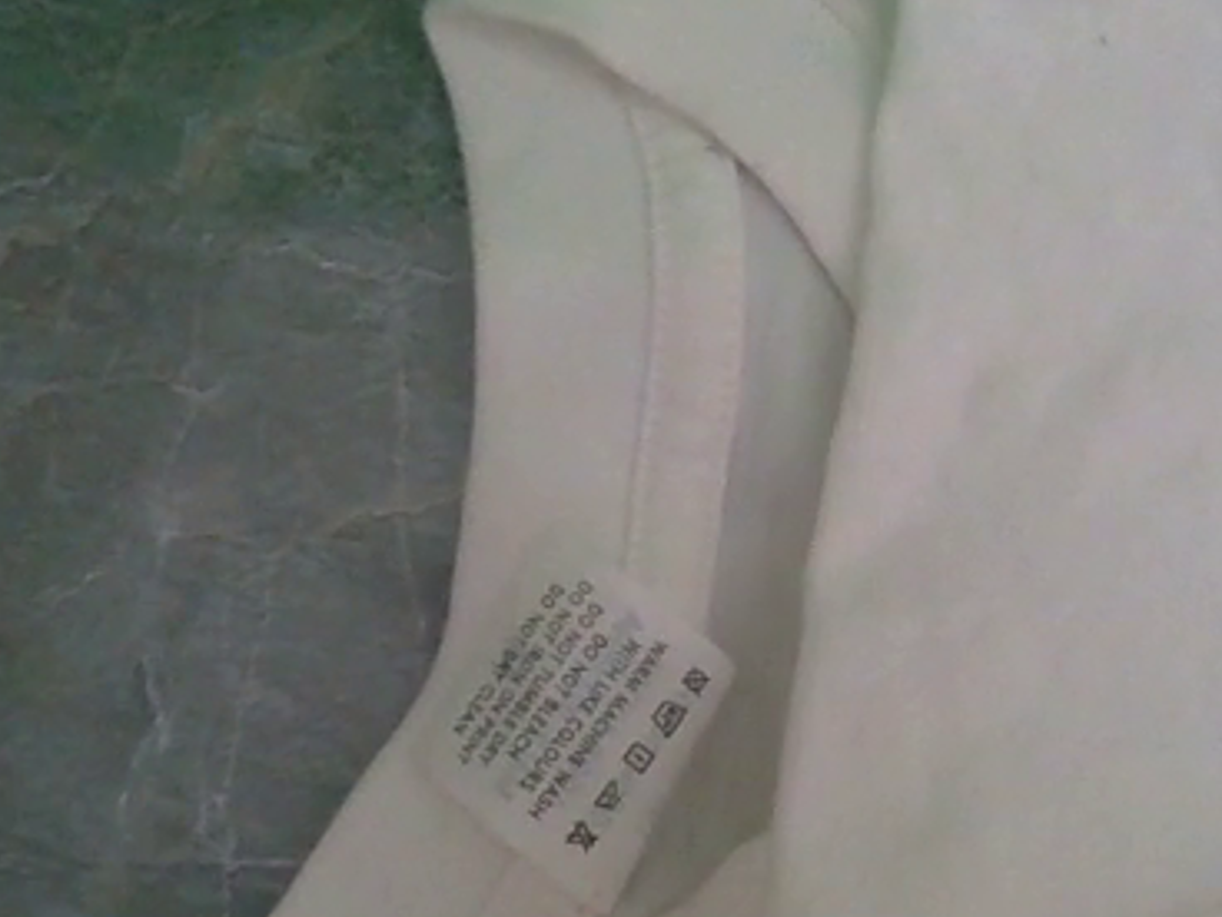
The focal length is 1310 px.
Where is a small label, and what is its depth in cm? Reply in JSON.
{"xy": [566, 732], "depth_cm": 14.4}
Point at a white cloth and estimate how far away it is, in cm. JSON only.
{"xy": [1207, 174], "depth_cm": 15.7}
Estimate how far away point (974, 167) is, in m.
0.15
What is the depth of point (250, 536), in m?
0.14
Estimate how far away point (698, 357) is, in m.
0.14
